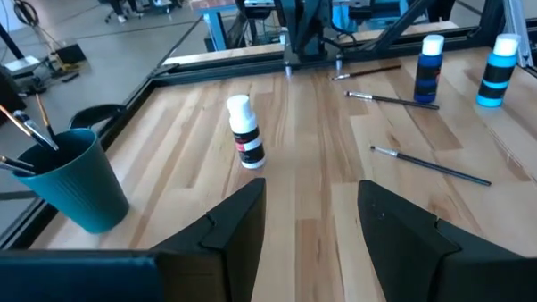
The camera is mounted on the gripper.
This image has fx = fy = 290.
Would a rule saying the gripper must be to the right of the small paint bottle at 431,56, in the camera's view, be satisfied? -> no
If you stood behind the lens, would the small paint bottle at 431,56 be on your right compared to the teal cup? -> yes
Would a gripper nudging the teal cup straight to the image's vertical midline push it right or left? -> right
